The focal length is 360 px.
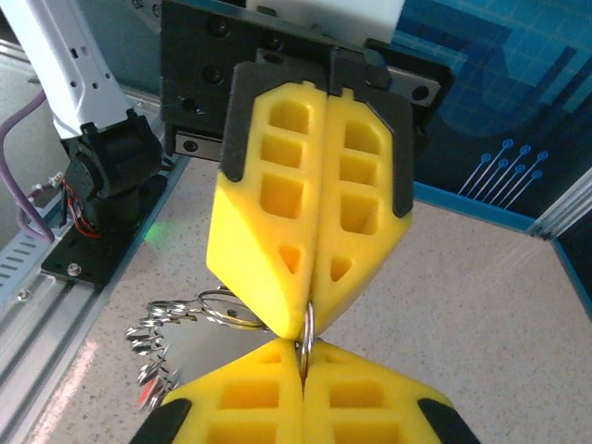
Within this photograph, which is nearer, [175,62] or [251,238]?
[251,238]

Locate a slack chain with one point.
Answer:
(159,335)

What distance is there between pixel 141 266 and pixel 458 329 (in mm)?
427

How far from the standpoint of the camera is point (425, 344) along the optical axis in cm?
46.9

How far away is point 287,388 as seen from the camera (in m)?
0.07

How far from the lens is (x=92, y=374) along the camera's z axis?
34.1cm

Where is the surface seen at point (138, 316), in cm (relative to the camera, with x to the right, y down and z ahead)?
(-17.3, 9.9, 39.1)

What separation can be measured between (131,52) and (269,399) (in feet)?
2.34

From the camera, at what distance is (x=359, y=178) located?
99 mm

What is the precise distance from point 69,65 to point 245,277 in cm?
33.6

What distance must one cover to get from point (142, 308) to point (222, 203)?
14.28 inches

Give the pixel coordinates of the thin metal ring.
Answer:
(306, 326)

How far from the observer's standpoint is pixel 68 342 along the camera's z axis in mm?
354

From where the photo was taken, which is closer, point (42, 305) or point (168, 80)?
point (168, 80)

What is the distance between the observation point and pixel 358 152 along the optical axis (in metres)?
0.10

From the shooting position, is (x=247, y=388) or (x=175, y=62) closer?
(x=247, y=388)

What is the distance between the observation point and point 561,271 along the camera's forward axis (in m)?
0.66

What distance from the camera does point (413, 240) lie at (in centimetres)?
60.3

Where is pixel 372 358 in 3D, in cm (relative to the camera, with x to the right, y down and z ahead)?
(9.0, 16.0, 43.4)
